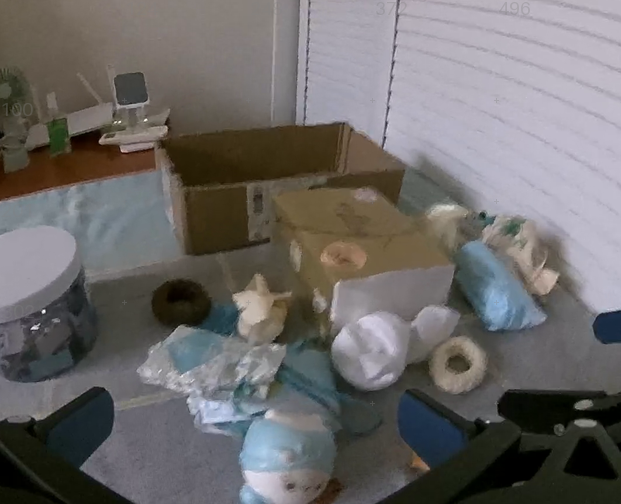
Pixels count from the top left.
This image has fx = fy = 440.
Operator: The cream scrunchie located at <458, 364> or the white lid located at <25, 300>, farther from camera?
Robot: cream scrunchie
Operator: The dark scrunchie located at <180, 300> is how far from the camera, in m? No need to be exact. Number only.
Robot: 0.32
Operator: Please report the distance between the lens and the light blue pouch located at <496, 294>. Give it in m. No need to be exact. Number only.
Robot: 0.32
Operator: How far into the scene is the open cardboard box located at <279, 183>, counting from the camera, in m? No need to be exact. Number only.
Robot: 0.38
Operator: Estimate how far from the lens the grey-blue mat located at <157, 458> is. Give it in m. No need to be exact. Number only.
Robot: 0.21
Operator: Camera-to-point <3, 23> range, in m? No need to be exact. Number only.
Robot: 0.71
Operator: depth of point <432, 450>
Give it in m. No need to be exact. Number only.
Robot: 0.11
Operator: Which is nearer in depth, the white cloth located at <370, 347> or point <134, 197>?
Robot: white cloth located at <370, 347>
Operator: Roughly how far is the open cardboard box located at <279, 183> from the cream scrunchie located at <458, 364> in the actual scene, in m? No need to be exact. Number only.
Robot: 0.21
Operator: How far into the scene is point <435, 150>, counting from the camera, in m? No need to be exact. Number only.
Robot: 0.58
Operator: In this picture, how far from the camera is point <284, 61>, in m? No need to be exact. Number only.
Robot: 1.04
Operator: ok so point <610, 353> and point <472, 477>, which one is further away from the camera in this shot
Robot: point <610, 353>
